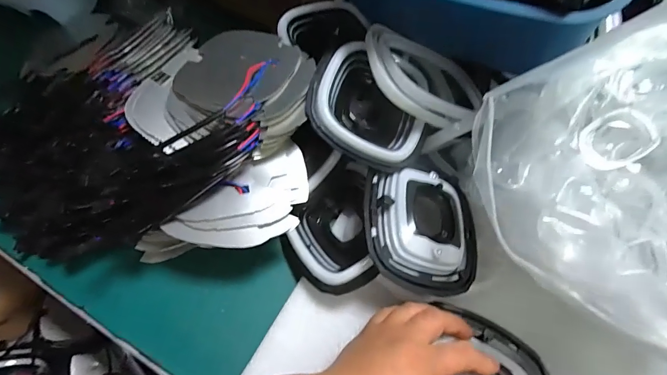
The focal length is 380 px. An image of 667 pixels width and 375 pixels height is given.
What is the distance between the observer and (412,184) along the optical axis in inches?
14.37

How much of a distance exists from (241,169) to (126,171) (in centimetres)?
11.0

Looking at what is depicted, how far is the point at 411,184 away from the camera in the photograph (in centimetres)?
36.4

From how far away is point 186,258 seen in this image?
1.371 feet

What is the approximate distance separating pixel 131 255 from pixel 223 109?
0.199 metres

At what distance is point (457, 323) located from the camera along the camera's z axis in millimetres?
332

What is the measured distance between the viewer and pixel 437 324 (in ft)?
1.036

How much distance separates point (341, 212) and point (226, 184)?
137mm

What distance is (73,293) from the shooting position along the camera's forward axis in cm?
39.2

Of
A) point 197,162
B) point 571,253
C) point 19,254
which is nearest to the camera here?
point 571,253

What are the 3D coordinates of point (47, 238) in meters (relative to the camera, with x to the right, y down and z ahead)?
(-0.291, 0.052, 0.381)

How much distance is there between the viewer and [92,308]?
15.20 inches

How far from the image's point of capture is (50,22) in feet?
1.870

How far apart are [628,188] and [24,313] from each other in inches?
46.06

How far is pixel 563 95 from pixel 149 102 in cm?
35.6

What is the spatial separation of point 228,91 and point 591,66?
0.958ft

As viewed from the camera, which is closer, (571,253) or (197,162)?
(571,253)

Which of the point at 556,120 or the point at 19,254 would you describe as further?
the point at 19,254

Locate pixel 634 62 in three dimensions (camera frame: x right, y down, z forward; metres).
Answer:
(0.200, -0.083, 0.250)

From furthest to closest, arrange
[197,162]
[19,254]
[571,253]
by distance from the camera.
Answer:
1. [19,254]
2. [197,162]
3. [571,253]

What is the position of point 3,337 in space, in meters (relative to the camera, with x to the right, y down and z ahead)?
(-0.749, 0.341, 0.852)

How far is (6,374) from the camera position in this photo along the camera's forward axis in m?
0.791

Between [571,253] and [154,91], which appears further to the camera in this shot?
[154,91]
